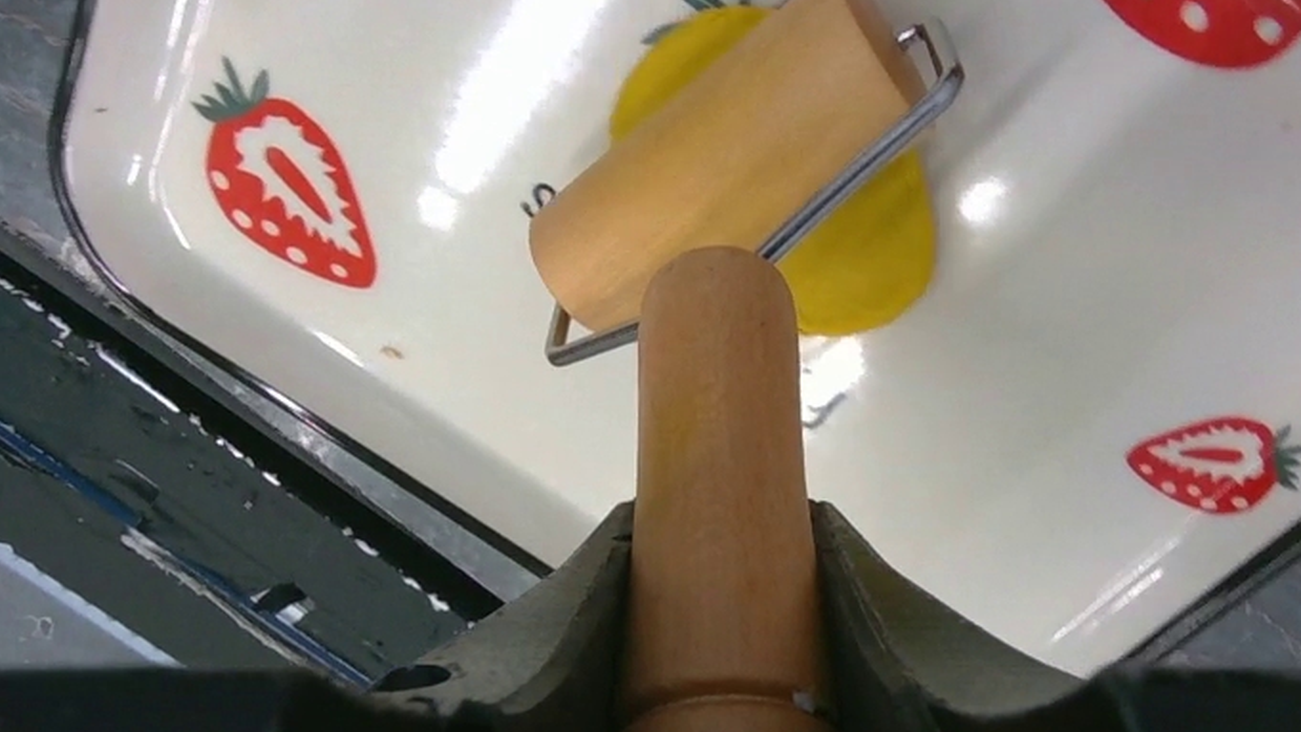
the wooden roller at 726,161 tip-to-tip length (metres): 0.097
